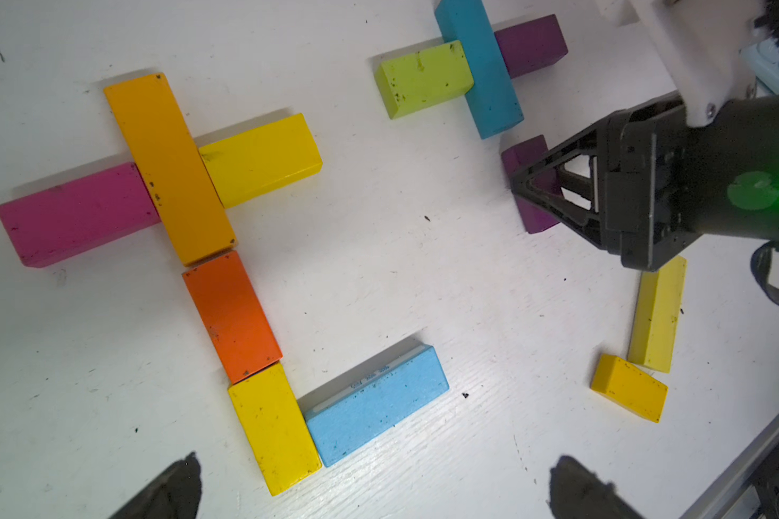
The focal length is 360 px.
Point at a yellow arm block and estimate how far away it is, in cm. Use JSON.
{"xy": [269, 157], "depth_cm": 19.9}
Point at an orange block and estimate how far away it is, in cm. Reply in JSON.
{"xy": [219, 285], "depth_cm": 18.8}
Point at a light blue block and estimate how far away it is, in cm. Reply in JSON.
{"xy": [460, 13], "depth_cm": 24.2}
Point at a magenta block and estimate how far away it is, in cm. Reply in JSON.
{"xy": [74, 217], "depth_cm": 17.0}
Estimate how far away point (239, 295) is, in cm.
19.1
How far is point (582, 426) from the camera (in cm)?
27.2
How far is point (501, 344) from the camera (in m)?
0.254
